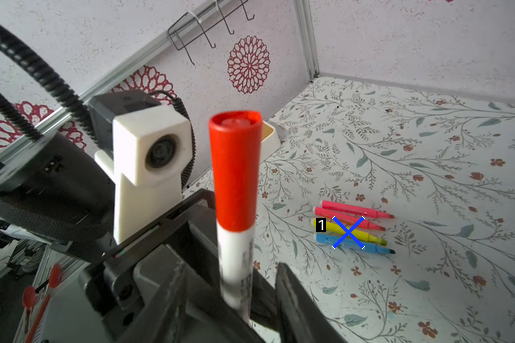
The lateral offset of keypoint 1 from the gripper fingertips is 219 mm right.
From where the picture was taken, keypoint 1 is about 363 mm away.
